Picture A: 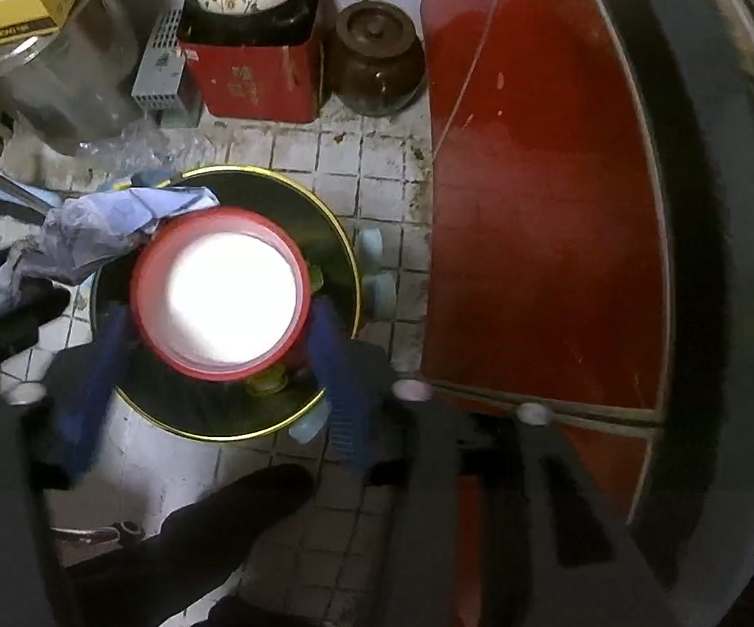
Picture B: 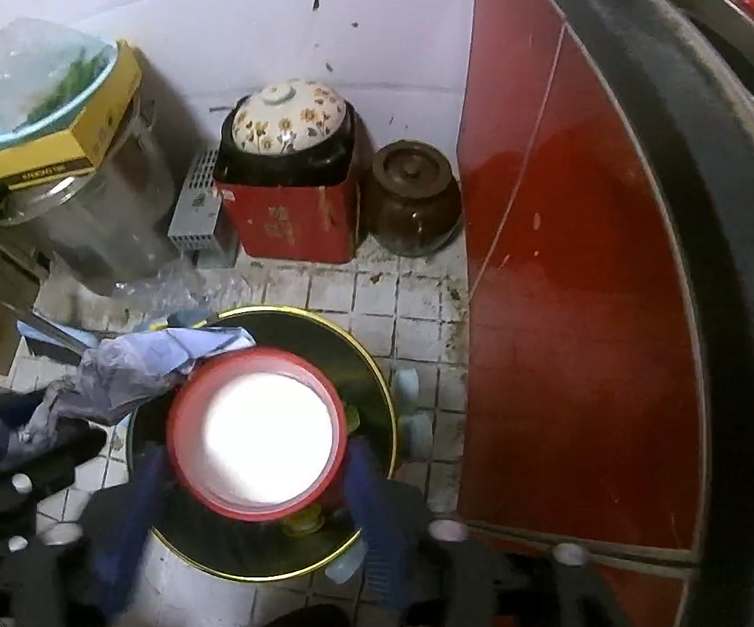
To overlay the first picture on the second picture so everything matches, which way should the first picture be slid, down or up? down
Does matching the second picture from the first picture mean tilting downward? no
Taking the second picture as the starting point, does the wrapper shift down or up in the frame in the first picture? up
